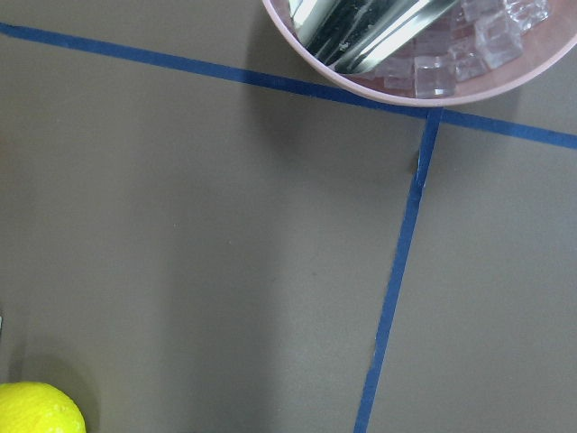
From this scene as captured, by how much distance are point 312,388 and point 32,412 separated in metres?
0.212

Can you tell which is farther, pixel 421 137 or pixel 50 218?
pixel 50 218

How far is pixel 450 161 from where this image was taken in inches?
12.56

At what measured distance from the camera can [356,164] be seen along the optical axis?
12.72 inches

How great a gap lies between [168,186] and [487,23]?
9.90 inches

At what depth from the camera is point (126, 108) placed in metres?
0.329

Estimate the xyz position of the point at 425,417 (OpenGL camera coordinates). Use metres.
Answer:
(0.109, -0.163, -0.336)

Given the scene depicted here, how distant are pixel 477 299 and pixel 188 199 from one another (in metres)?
0.241

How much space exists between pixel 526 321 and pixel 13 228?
1.378 feet

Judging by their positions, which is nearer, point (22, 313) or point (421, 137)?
point (421, 137)

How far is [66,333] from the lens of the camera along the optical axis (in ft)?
1.137

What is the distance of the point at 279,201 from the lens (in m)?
0.329

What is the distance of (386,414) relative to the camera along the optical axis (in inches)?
13.30

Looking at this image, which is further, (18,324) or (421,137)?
(18,324)

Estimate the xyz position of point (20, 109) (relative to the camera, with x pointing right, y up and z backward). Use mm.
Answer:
(-216, 85, -333)

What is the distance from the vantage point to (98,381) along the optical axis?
348 mm

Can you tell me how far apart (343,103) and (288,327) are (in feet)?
0.599

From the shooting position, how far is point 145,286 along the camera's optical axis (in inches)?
13.38

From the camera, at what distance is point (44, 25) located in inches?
12.88

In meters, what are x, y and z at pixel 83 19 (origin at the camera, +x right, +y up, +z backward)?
(-0.161, 0.153, -0.325)

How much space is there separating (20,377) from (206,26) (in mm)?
328
